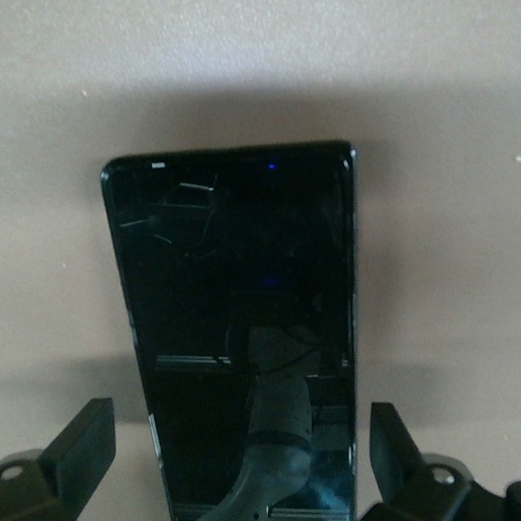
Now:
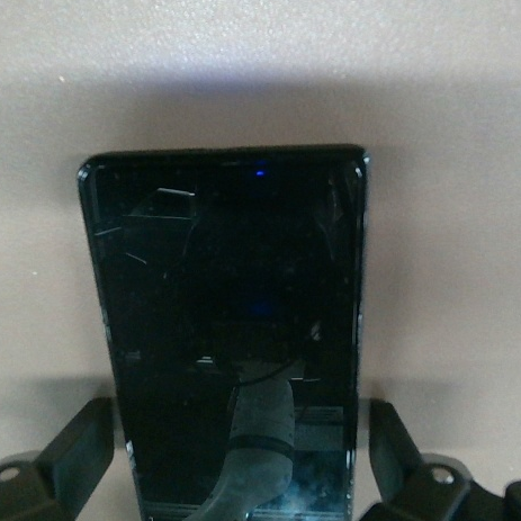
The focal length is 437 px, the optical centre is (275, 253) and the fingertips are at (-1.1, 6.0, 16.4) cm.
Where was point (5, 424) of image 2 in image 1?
[38, 405]
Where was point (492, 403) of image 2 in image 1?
[483, 375]
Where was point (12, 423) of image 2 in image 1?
[45, 404]
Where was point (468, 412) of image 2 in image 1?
[462, 384]
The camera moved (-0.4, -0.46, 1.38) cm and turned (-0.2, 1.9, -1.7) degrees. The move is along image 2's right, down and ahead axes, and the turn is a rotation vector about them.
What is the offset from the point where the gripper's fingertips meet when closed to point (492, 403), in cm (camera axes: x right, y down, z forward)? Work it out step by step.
In image 1: (483, 375)
Lens distortion: small
With the camera's turn undone = (483, 375) rotated by (0.2, -1.9, 1.7) degrees = (462, 377)
Parallax in x = 462 - 492 = -30 px
Pixels from centre = 462 - 275 = 187 px
Depth = (focal length × move right - pixels from centre × move ahead) / parallax = (437 × (-0.4) - 187 × 1.38) / (-30) = (-174.8 - 258.06) / (-30) = -432.86 / (-30) = 14.4 cm
Right of the camera = (x - centre x) × depth / focal length = (492 - 275) × 14.4 / 437 = 7.2 cm
Down from the camera = (y - centre y) × depth / focal length = (403 - 253) × 14.4 / 437 = 4.9 cm
Offset = (right, down, depth) - fingertips = (7.2, 4.9, 14.4) - (-1.1, 6.0, 16.4) = (8.3, -1.1, -2.0) cm
Between the fingers? no
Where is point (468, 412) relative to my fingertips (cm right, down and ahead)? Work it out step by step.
In image 1: (462, 384)
Lens distortion: small
With the camera's turn undone = (462, 384) rotated by (0.2, -1.9, 1.7) degrees = (441, 386)
Parallax in x = 441 - 468 = -27 px
Pixels from centre = 441 - 275 = 166 px
Depth = (focal length × move right - pixels from centre × move ahead) / parallax = (437 × (-0.4) - 166 × 1.38) / (-27) = (-174.8 - 229.08) / (-27) = -403.88 / (-27) = 15.0 cm
Right of the camera = (x - centre x) × depth / focal length = (468 - 275) × 15.0 / 437 = 6.6 cm
Down from the camera = (y - centre y) × depth / focal length = (412 - 253) × 15.0 / 437 = 5.5 cm
Offset = (right, down, depth) - fingertips = (6.6, 5.5, 15.0) - (-1.1, 6.0, 16.4) = (7.7, -0.5, -1.4) cm
Between the fingers? no
